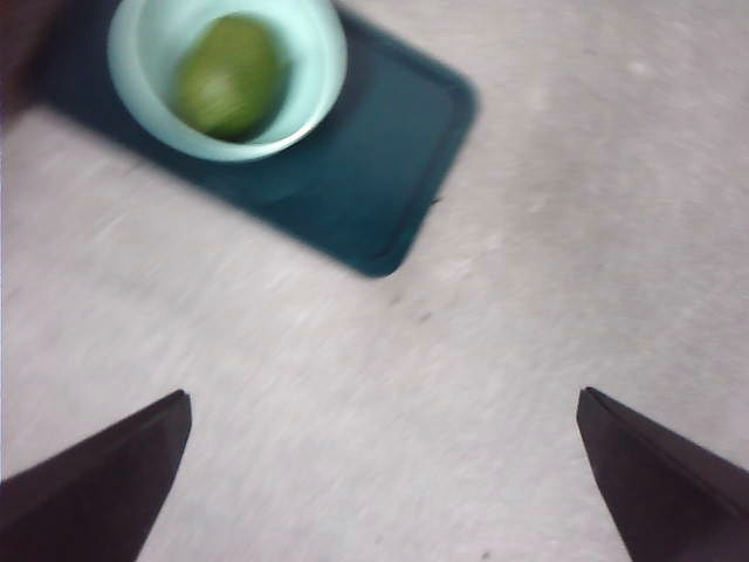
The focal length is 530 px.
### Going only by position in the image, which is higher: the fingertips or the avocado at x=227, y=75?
the avocado at x=227, y=75

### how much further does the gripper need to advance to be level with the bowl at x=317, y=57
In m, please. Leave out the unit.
0.251

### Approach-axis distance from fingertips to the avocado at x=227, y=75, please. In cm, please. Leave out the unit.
22.8

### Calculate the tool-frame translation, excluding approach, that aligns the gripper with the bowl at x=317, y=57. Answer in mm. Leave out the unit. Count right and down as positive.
(-41, -81)

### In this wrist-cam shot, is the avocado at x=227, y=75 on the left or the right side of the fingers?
left

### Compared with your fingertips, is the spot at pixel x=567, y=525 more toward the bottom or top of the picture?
bottom

